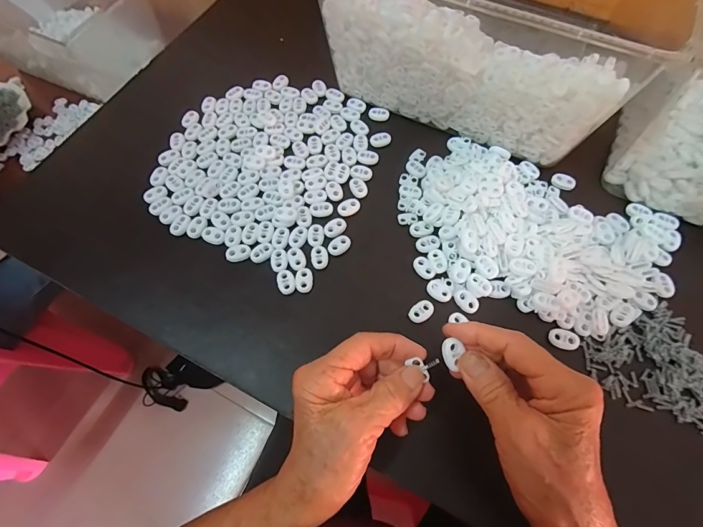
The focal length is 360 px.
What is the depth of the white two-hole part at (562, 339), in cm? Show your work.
Endpoints: (548, 334), (580, 343)
Actual size ≈ 2.7 cm
Size in pixels = √((580 - 548)² + (343 - 334)²) = 33 px
Distance from the camera = focal length × actual size / size in pixels = 360 × 2.7 / 33 = 29.5 cm
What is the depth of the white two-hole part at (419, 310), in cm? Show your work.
Endpoints: (410, 319), (432, 303)
Actual size ≈ 2.4 cm
Size in pixels = √((432 - 410)² + (319 - 303)²) = 27 px
Distance from the camera = focal length × actual size / size in pixels = 360 × 2.4 / 27 = 32.0 cm
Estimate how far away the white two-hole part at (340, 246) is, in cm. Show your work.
Endpoints: (328, 252), (349, 238)
Actual size ≈ 2.4 cm
Size in pixels = √((349 - 328)² + (252 - 238)²) = 25 px
Distance from the camera = focal length × actual size / size in pixels = 360 × 2.4 / 25 = 34.6 cm
